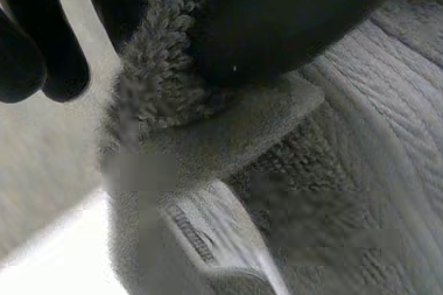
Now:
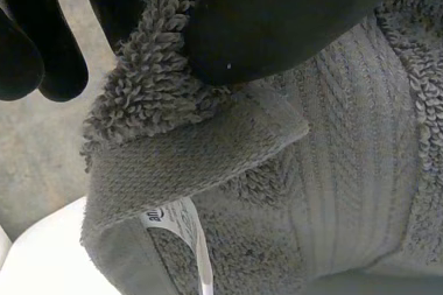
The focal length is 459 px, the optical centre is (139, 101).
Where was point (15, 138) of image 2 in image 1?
out of view
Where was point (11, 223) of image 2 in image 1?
out of view
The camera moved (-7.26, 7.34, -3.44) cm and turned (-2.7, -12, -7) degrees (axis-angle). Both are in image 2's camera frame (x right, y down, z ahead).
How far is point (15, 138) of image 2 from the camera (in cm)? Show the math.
Same point in image 1: out of view, so can't triangulate
Depth ≈ 64.9 cm
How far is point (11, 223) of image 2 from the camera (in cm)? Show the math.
Same point in image 1: out of view, so can't triangulate
Depth ≈ 66.9 cm
